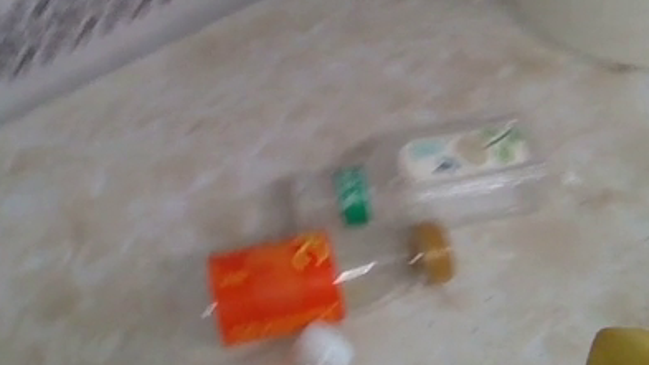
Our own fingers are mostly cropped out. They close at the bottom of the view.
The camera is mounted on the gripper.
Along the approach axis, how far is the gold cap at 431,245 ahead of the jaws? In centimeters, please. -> 25.6
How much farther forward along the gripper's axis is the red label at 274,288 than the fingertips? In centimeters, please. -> 23.0
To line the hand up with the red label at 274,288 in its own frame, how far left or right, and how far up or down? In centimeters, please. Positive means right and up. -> [+0.5, -18.4]
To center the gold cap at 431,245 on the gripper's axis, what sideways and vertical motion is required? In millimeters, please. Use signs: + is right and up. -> [+102, -172]
